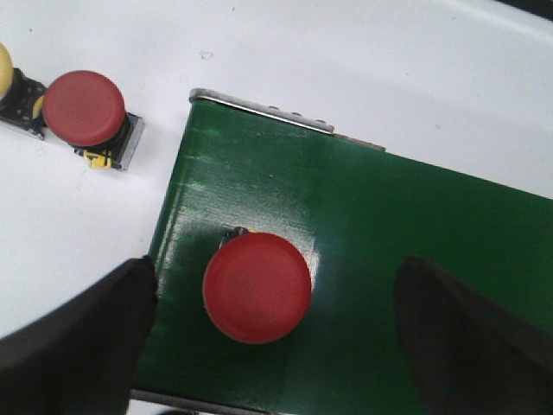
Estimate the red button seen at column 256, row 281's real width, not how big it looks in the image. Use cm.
4.1 centimetres.
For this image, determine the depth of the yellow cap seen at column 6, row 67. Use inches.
8.2 inches.
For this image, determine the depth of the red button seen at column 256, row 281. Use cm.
15.8 centimetres.
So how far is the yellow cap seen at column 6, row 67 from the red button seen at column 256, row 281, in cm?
16.4 centimetres.
